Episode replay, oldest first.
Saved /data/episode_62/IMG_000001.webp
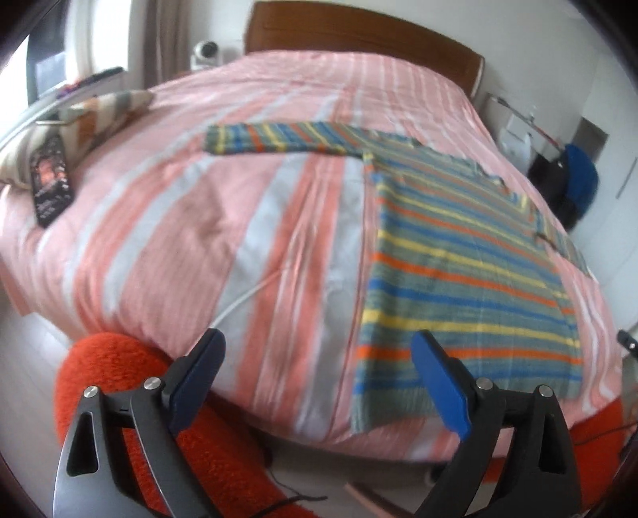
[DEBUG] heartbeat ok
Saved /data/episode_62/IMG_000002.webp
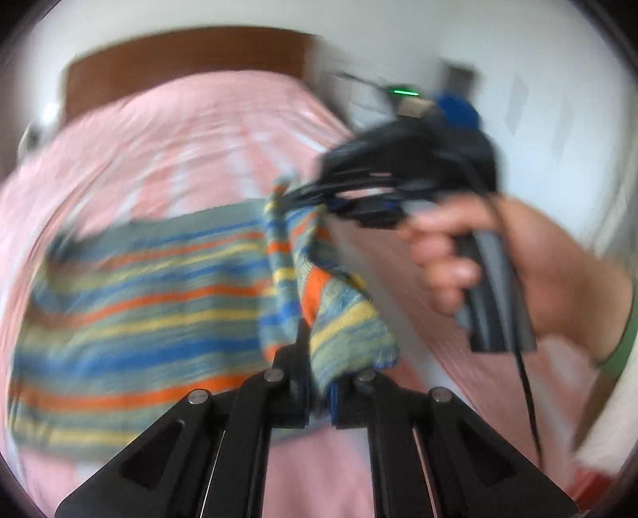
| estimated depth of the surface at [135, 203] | 29 centimetres. |
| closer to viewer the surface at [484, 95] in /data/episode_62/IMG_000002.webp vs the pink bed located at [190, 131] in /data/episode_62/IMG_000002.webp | The pink bed located at [190, 131] in /data/episode_62/IMG_000002.webp. |
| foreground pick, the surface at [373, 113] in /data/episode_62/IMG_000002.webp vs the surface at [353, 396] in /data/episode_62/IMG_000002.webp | The surface at [353, 396] in /data/episode_62/IMG_000002.webp. |
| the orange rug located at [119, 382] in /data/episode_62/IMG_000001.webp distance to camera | 11 centimetres. |
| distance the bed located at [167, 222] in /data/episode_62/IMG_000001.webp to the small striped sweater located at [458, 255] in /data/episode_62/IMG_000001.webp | 30 centimetres. |
